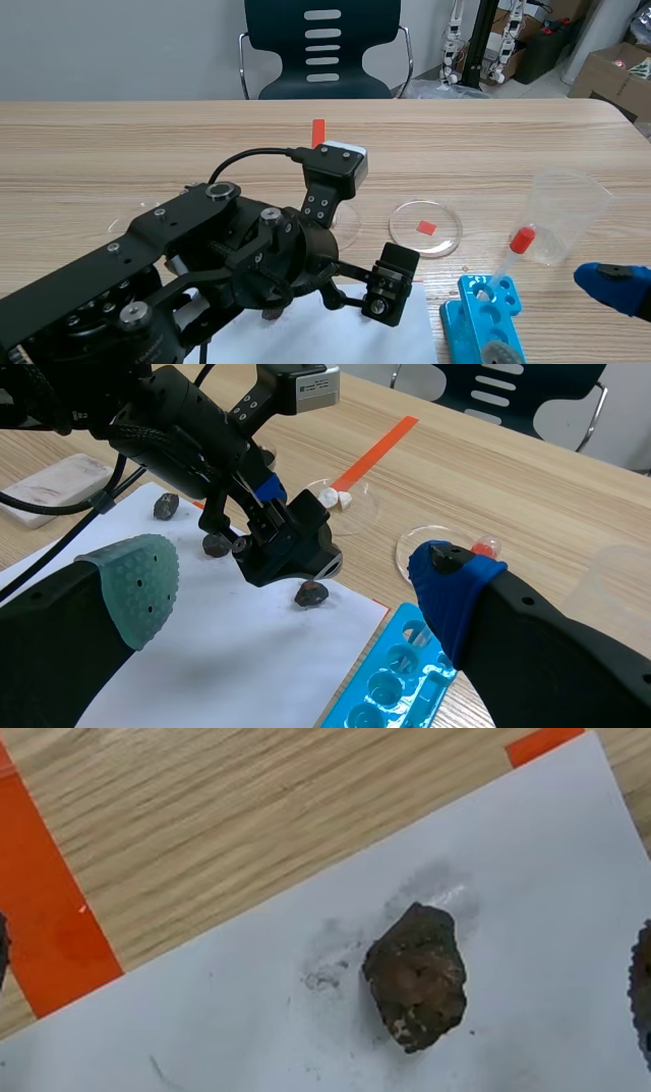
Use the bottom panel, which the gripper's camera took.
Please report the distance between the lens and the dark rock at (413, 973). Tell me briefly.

It's roughly 152 mm from the lens.

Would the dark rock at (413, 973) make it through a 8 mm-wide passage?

no

